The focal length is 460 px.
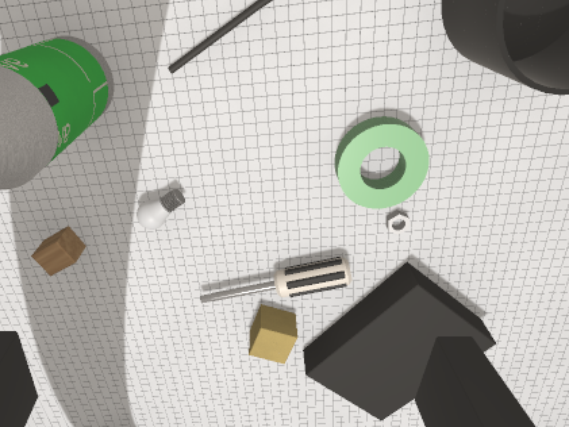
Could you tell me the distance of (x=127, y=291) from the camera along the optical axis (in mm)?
401

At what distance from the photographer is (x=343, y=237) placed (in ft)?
1.27

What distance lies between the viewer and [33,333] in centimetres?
41.9

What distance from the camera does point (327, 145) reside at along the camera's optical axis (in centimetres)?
35.0

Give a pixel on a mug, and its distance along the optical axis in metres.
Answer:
(561,4), 0.313 metres

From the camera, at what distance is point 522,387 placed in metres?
0.47

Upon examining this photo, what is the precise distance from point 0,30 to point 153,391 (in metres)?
0.35

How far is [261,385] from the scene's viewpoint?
46.2 cm

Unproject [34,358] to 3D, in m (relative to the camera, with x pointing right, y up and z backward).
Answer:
(-0.255, -0.148, -0.435)

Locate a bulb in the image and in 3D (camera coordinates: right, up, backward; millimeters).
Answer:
[158, 210], at (-97, 2, -345)

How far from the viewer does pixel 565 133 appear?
1.165 feet

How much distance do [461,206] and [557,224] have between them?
0.08 metres

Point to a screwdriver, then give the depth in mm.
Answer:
[296, 280], 376 mm

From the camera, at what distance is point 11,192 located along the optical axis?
0.35 m

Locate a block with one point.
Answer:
(58, 250)

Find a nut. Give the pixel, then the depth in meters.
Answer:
(400, 226), 0.379 meters

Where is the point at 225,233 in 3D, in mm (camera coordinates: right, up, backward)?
(-50, -17, -379)

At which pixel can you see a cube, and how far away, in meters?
(272, 334), 0.387 meters
